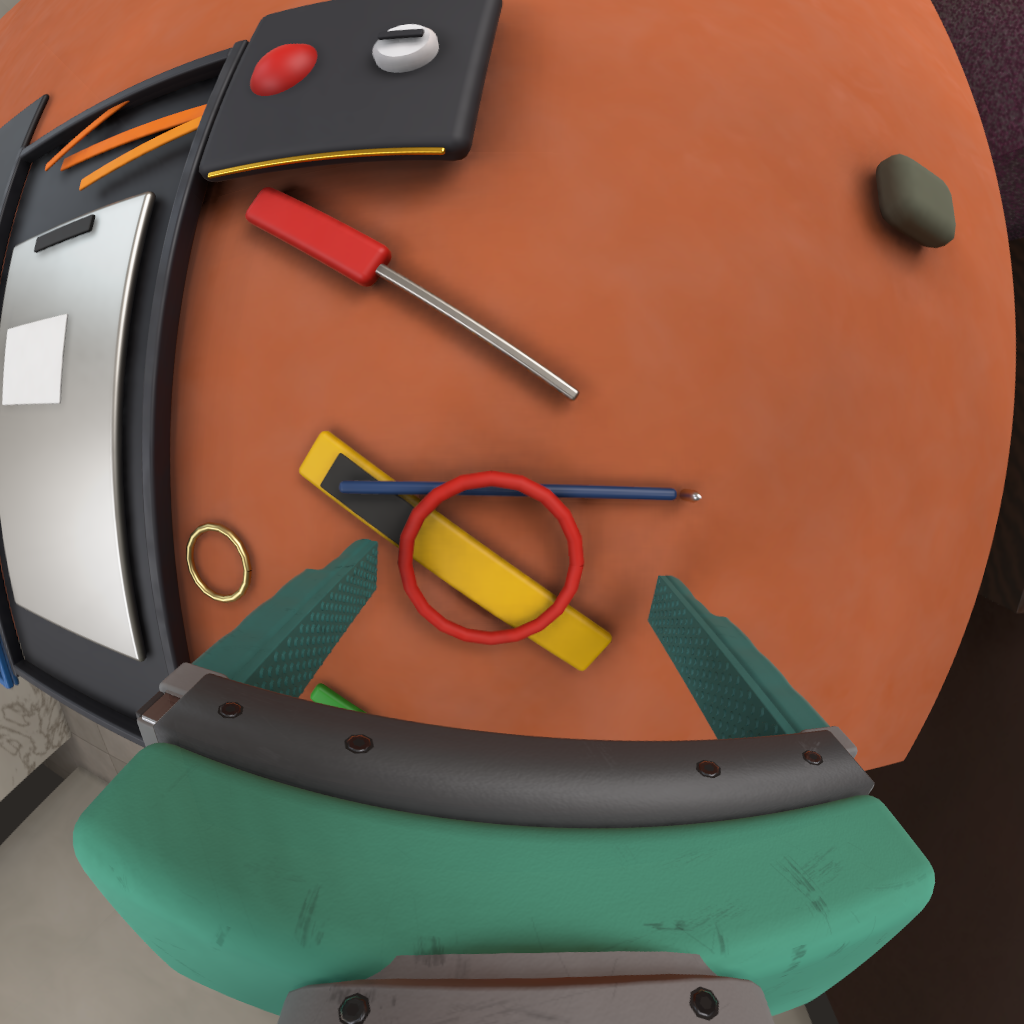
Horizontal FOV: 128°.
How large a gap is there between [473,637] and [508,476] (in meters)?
0.081

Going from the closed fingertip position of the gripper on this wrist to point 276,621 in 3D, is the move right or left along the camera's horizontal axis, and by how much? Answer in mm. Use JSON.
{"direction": "left", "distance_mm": 68}

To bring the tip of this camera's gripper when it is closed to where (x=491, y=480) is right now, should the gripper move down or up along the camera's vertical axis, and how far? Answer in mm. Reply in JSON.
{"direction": "up", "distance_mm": 46}

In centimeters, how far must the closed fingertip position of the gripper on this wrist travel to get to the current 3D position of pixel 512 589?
1.5

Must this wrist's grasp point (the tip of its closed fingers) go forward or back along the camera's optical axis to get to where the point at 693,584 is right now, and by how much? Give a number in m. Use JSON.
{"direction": "forward", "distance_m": 0.021}

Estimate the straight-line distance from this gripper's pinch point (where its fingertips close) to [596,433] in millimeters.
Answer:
79

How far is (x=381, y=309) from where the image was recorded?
199mm

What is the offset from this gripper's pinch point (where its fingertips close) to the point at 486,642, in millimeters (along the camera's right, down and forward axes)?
(-15, 31, 12)

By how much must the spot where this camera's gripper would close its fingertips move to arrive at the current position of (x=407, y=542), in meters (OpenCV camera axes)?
(-0.049, -0.019, -0.005)

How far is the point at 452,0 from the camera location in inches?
5.13

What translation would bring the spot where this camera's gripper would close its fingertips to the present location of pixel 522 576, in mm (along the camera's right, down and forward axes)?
(3, -2, 14)

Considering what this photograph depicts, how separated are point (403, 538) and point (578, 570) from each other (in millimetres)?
81

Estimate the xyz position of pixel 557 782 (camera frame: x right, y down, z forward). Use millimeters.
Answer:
(7, 41, 62)

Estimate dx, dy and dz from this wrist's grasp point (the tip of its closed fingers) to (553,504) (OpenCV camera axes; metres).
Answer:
(0.016, -0.036, -0.006)

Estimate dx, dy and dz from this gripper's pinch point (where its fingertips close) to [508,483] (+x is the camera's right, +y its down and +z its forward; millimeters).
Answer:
(-4, -45, -10)

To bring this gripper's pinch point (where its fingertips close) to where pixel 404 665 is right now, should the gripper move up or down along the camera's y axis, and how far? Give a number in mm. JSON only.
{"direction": "down", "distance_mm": 52}

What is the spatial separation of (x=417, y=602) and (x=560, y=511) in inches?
3.10

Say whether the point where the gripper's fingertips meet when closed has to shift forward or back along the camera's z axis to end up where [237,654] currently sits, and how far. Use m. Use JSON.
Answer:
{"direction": "back", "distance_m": 0.111}

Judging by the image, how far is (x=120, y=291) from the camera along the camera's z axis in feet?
0.586

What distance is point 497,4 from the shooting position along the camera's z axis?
13.4 centimetres
